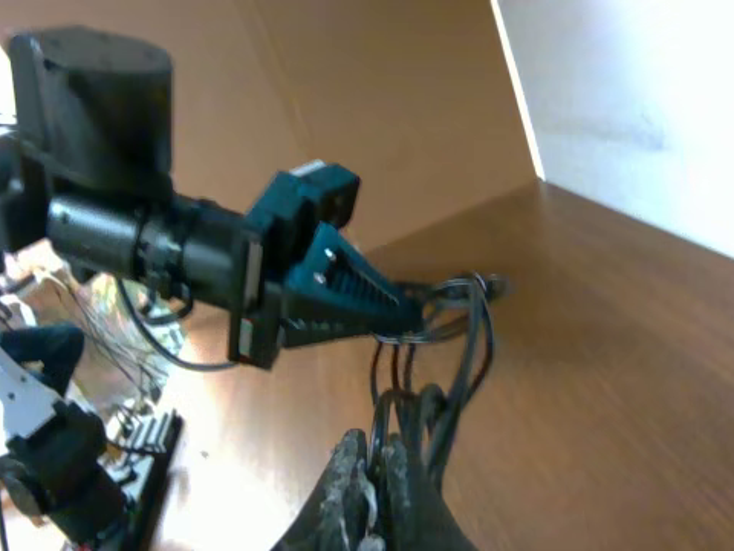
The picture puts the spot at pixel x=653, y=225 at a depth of 703 millimeters.
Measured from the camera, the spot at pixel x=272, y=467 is 558 millimeters away.
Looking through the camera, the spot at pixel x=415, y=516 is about 62 millimeters away.
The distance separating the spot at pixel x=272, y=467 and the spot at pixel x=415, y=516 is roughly 541 millimeters.
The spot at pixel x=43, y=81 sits 224 millimeters from the camera.
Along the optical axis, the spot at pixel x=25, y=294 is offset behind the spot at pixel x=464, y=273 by 1381 millimeters.
